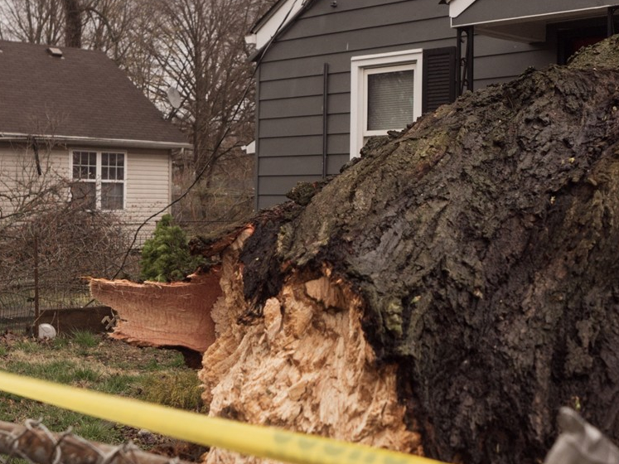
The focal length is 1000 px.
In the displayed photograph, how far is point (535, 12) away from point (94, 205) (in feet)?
31.5

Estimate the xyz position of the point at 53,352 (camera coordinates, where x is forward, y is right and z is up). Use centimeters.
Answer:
(975, -252, -118)

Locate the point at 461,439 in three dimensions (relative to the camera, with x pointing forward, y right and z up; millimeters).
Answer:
(2022, 306, -417)

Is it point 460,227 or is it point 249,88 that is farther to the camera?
point 249,88

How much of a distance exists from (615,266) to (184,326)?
4.64 feet

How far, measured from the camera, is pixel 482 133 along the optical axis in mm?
2698

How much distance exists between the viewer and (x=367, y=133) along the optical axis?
9984mm

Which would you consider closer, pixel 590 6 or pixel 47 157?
pixel 590 6

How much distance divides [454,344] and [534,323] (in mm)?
206

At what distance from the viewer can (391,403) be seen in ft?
6.80

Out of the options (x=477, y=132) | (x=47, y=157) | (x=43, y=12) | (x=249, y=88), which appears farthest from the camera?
(x=43, y=12)

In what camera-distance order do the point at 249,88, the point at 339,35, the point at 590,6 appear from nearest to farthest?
1. the point at 590,6
2. the point at 339,35
3. the point at 249,88

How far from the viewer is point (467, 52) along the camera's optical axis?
851 centimetres

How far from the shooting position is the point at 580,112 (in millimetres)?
2735

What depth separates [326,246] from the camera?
89.8 inches

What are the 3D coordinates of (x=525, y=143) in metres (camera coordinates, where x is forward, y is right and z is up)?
(2.63, 0.57, 0.23)

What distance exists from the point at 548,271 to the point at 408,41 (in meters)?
7.51

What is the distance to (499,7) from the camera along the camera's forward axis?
26.8 ft

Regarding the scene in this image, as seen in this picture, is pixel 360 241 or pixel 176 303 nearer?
pixel 360 241

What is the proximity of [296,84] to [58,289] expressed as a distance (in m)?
4.18

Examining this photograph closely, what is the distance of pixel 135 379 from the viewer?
838cm

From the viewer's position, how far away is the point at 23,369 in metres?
8.67

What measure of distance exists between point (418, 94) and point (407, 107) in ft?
0.81
